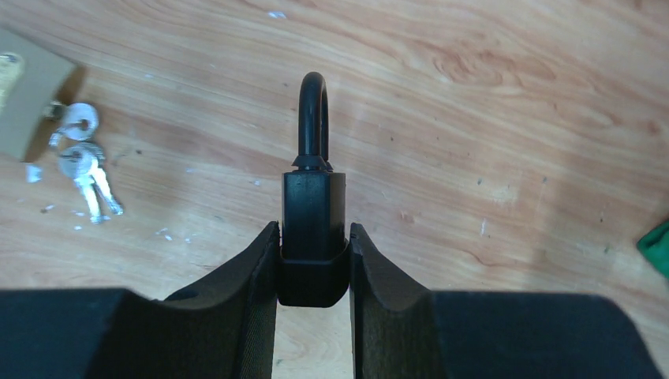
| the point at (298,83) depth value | 20 centimetres |
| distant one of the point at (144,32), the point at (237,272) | the point at (144,32) |
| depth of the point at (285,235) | 12 centimetres |
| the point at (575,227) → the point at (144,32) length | 29 centimetres |
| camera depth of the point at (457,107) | 21 centimetres |
